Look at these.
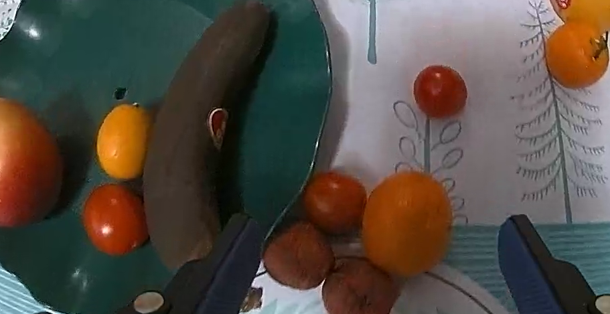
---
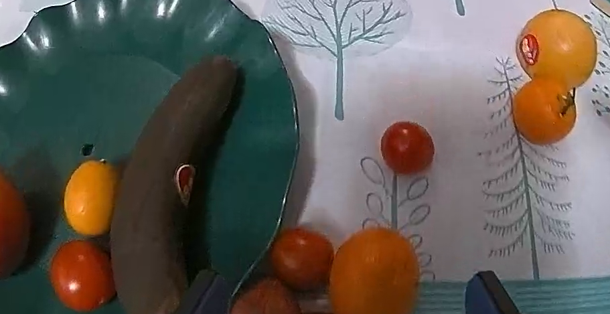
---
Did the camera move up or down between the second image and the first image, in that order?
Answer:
Down
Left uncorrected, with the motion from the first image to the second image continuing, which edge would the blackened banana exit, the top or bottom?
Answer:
Bottom
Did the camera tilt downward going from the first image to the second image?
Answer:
No
